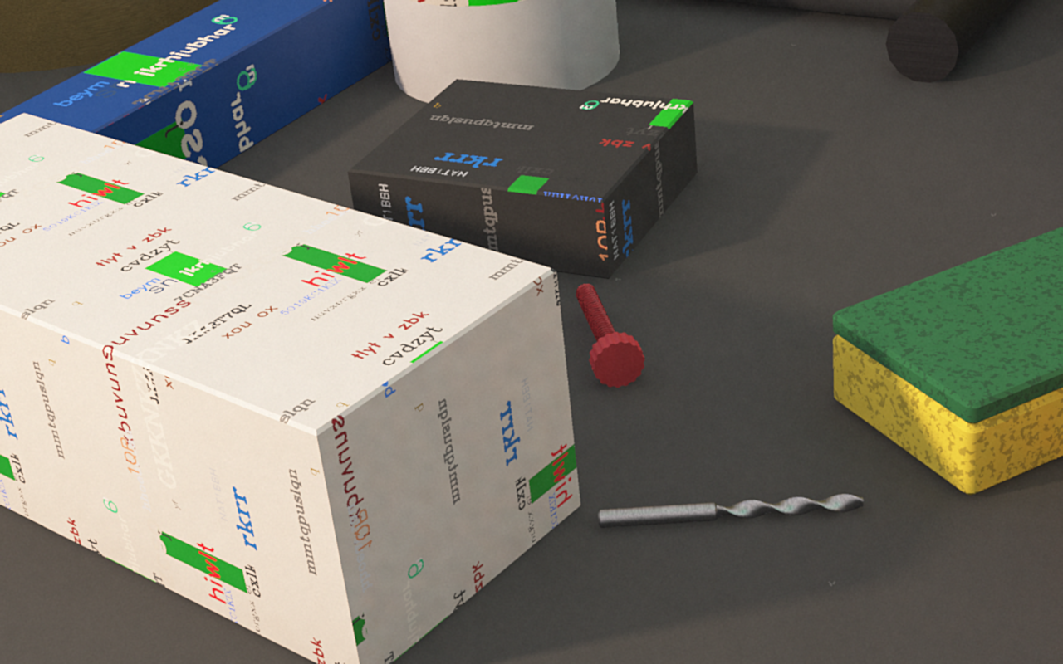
how far away is the bolt near 612,347 from the camera in this shot
~494 mm
Now find how far the box near 533,171 is from the bolt near 612,347.
~89 mm
For this image, is the camera closer to the point at 5,54 or not, when compared with the box near 533,171? True or false?
false
Say whether the point at 1044,466 is located less than 1100 mm from the camera that shot this. True or false?
true
Give the depth of the point at 212,543 relative to the camera.
~417 mm
